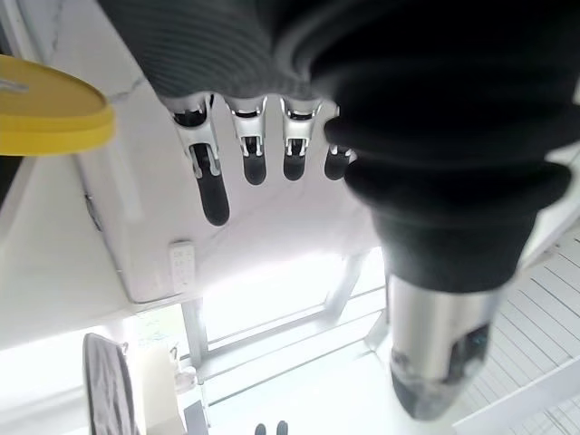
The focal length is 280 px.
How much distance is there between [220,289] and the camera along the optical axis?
1.102m

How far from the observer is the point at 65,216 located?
25.02 inches

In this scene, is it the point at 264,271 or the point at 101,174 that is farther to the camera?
the point at 264,271

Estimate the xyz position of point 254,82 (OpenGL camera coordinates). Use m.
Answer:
(-0.010, 0.039, -0.072)

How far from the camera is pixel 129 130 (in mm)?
611

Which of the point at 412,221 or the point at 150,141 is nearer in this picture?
the point at 412,221

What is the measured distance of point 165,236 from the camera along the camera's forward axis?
2.734ft

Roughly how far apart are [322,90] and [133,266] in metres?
0.941

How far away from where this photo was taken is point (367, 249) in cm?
139.1

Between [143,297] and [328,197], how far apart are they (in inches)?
28.55

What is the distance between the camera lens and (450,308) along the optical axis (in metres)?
0.065

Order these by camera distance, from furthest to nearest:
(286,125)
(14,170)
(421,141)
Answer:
(14,170), (286,125), (421,141)

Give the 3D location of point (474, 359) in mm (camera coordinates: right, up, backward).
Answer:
(46, -32, -72)

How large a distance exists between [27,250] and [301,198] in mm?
730

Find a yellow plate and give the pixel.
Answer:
(51, 116)

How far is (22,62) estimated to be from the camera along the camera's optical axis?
0.996 feet

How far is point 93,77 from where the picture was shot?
52.8 centimetres
